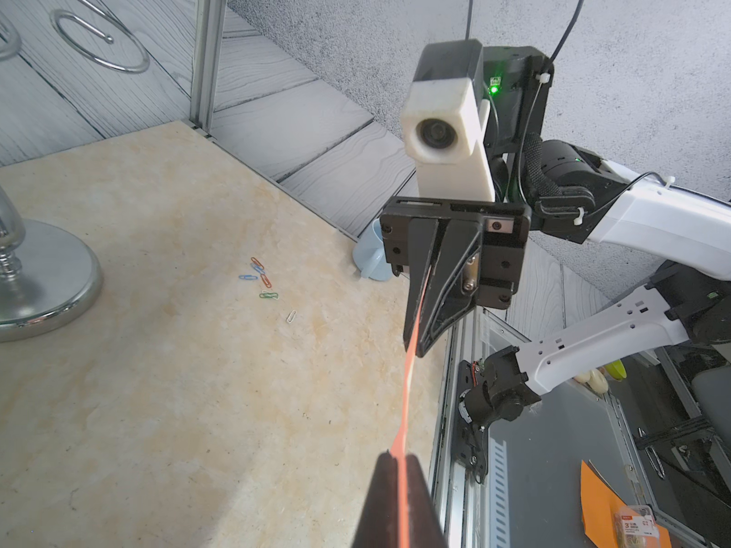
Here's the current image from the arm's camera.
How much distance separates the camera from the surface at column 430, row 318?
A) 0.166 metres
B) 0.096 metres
A)
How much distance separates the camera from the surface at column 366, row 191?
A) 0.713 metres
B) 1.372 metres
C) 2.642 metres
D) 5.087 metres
A)
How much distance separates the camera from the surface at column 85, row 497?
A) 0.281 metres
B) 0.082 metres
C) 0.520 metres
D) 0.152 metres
A)
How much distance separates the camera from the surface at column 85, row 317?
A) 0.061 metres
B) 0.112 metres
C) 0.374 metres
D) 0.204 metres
C)
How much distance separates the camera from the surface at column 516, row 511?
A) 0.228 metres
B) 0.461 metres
B)
